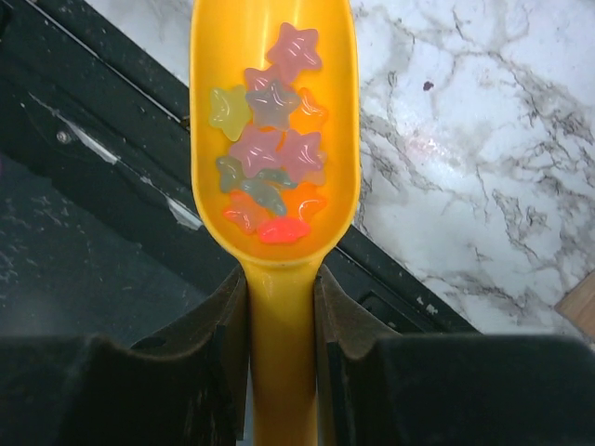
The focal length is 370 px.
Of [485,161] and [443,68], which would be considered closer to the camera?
[443,68]

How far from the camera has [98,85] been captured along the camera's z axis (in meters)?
0.322

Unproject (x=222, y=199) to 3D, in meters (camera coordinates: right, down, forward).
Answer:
(-0.028, -0.010, 0.133)

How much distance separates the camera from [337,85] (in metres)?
0.135

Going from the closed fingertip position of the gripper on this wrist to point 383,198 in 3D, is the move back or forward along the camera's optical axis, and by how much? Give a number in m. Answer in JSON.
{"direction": "forward", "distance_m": 0.205}

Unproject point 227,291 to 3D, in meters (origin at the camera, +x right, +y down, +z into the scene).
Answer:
(-0.023, 0.020, 0.114)

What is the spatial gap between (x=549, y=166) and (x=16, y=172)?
508 millimetres

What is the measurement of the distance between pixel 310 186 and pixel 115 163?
269mm

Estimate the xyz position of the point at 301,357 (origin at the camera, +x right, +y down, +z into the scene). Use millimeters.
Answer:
(0, 46, 127)

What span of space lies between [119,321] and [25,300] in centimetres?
9.8

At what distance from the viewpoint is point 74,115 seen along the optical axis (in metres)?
0.327

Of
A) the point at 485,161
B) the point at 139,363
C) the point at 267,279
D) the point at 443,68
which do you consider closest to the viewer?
the point at 139,363

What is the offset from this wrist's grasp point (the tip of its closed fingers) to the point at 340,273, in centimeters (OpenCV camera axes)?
(4.7, 3.0, 22.9)

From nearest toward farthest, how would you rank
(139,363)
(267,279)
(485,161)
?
(139,363) < (267,279) < (485,161)

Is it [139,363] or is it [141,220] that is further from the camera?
[141,220]

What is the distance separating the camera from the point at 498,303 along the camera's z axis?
0.389 m

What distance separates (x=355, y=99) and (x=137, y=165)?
27.2 cm

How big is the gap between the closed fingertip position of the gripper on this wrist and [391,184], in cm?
23.0

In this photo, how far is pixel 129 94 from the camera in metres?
0.325

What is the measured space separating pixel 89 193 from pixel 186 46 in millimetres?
164

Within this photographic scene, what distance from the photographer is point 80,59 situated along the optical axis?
0.316m

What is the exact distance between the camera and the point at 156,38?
31.1 cm

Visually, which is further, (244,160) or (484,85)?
(484,85)

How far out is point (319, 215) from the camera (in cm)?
13.5

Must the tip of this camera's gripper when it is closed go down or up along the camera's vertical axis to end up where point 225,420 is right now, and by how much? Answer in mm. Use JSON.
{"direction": "down", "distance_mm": 26}

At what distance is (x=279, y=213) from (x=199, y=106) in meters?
0.047

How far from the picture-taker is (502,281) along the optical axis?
381 millimetres
